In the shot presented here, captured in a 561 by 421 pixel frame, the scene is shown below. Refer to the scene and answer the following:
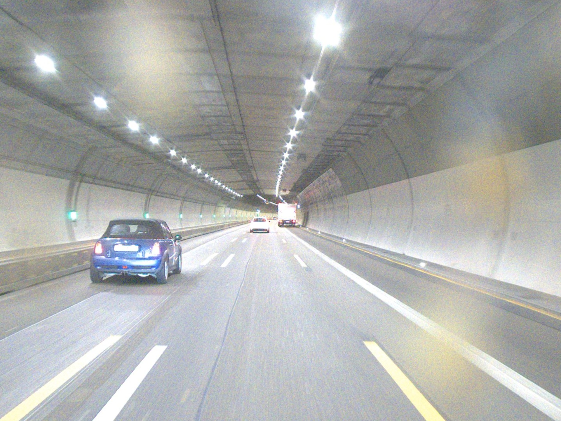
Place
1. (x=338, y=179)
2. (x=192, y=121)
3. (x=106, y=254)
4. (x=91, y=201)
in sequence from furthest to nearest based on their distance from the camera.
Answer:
(x=338, y=179)
(x=91, y=201)
(x=192, y=121)
(x=106, y=254)

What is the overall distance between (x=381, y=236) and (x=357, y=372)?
2555 centimetres

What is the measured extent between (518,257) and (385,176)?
51.4ft

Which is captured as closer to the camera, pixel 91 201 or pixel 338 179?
pixel 91 201

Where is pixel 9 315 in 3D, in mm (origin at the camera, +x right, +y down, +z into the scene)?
(-4111, 1522, 9541)

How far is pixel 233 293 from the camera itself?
12528 mm

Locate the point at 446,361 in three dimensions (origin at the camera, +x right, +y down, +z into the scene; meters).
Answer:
(1.79, 1.55, 6.72)

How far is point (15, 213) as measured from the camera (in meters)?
24.7

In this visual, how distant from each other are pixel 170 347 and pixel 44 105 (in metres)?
14.4

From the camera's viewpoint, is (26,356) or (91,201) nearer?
(26,356)

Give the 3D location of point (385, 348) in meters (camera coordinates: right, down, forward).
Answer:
(1.24, 1.55, 7.41)

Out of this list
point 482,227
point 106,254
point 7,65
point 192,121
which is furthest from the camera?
point 192,121

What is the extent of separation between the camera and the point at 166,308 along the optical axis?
10535 mm

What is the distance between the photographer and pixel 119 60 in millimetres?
15704

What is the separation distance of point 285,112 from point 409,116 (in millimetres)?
4825

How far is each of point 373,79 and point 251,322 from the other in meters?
9.41

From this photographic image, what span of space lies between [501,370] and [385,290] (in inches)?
269

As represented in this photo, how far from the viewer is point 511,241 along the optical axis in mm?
15112

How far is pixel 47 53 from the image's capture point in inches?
576

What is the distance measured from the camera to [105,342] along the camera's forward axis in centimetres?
748

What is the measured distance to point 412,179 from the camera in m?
25.0

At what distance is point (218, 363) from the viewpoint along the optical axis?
22.0 ft
